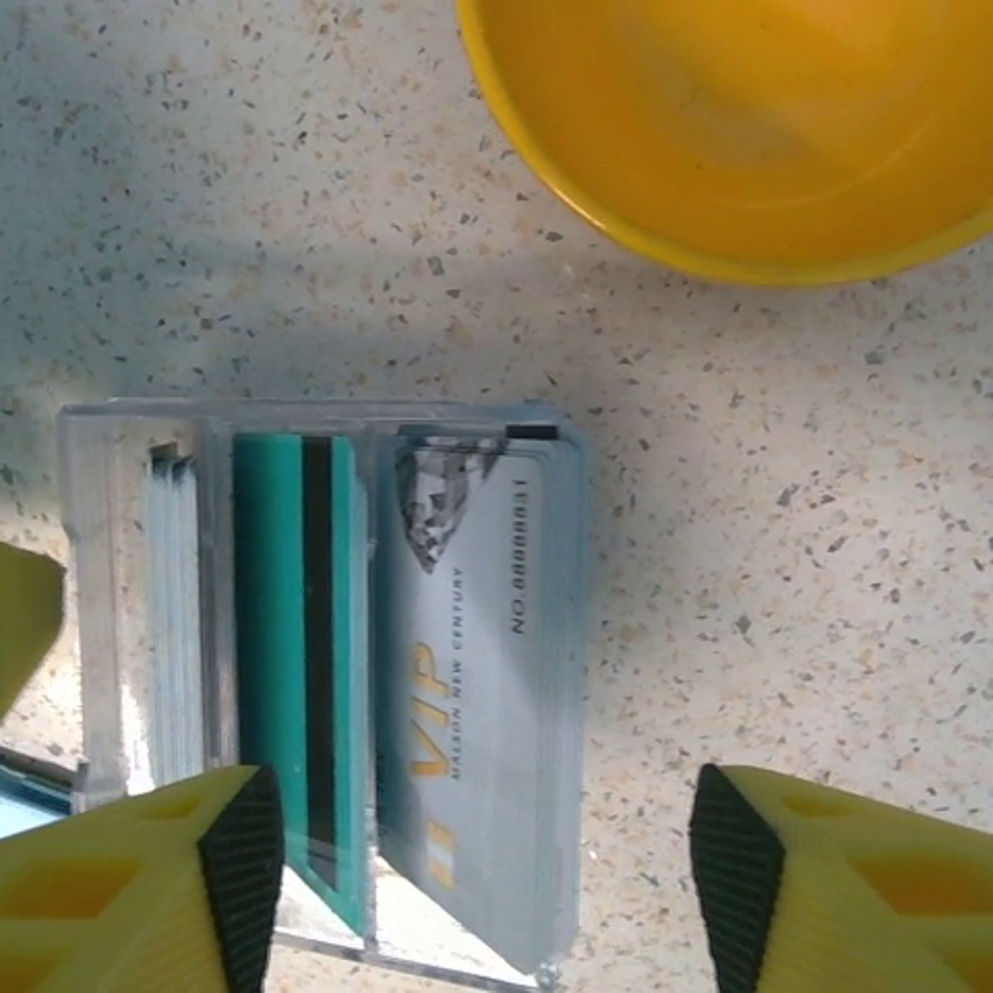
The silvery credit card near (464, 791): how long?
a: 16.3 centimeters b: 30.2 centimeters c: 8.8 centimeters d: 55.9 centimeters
c
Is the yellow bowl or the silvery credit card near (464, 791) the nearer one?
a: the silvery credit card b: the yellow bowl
a
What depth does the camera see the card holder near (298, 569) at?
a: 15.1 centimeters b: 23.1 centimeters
a
